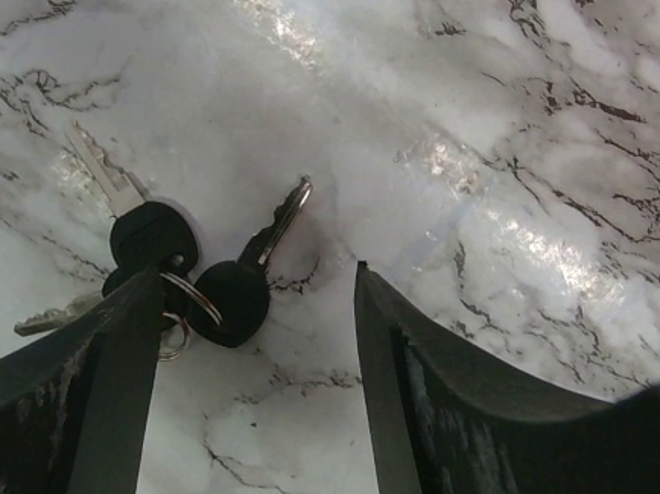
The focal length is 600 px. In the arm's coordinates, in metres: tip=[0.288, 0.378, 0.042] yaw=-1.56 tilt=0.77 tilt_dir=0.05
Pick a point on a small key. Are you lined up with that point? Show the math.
Small key: at (234, 285)
Going straight down, the gripper lands at: (262, 268)
Offset right in the picture ~ -0.008 m
Offset up in the picture ~ -0.004 m
Picture right, in the arm's axes = (cos(yaw), sin(yaw)) = (cos(-1.56), sin(-1.56)) = (0.011, -1.000)
Picture up, in the arm's axes = (-sin(yaw), cos(yaw)) = (1.000, 0.011)
Move = offset right * picture right + offset up * picture up = -0.008 * (0.011, -1.000) + (-0.004) * (1.000, 0.011) = (-0.004, 0.008) m
New position = tip + move = (0.288, 0.378) + (-0.004, 0.008) = (0.284, 0.386) m
Length of the move = sqrt((-0.004)**2 + 0.008**2) = 0.009 m
Lined up (within 0.02 m)? 0.009 < 0.02, so yes
